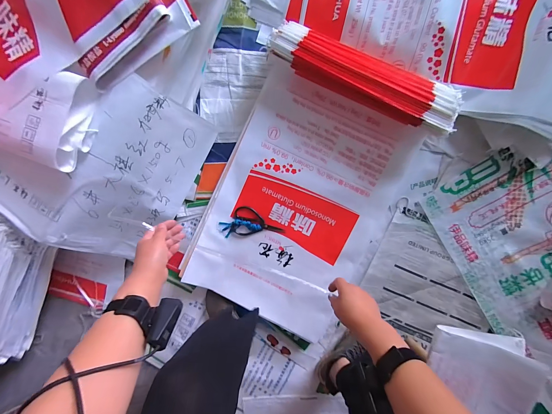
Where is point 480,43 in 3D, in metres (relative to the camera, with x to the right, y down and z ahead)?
(0.574, -0.459, 0.688)

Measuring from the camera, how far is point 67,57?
0.606m

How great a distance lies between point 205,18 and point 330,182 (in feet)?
1.918

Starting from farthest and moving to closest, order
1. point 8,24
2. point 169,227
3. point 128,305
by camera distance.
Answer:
point 8,24
point 169,227
point 128,305

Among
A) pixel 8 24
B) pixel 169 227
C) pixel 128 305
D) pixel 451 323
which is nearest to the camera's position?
pixel 128 305

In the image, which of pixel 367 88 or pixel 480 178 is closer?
pixel 367 88

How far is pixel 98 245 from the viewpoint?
0.802 metres

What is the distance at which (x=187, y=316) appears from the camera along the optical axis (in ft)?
2.989

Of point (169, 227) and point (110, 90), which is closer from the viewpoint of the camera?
point (169, 227)

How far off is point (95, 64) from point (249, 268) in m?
0.699

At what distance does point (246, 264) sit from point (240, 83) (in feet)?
1.966

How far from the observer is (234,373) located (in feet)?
1.888

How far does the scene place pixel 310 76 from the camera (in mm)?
706

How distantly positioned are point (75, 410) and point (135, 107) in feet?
2.054

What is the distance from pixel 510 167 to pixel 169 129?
1.048m

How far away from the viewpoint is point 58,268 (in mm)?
924

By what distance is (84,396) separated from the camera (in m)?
0.259

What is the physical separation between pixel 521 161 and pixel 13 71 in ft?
4.747

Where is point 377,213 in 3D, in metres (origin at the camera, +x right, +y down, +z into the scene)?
(0.332, 0.020, 0.805)

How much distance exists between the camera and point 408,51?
0.726 meters

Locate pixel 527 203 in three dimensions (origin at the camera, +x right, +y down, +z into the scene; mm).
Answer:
(807, -12, 789)

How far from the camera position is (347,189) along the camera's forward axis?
2.567ft

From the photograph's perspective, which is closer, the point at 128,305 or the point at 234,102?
the point at 128,305
